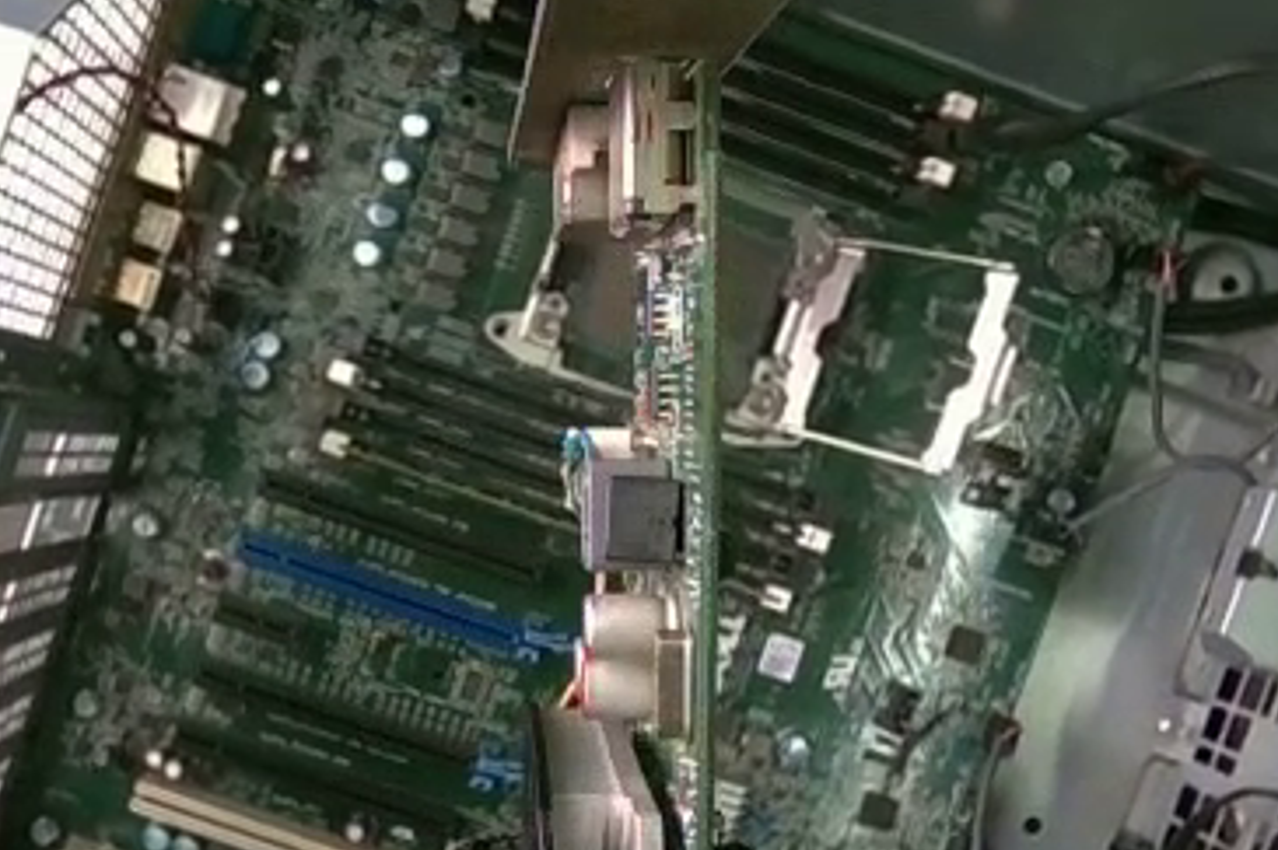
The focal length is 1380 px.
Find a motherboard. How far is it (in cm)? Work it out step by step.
Position in the image: (372, 330)
Opposite edges: (117, 334), (1048, 607)
Apparent size = √((1048 - 117)² + (607 - 334)²) = 970 px
Real size ≈ 29.6 cm
Depth = focal length · real size / apparent size = 1380 · 29.6 / 970 = 42.1 cm
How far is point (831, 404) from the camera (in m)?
0.42
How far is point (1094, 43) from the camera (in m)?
0.37
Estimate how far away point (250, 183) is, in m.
0.42
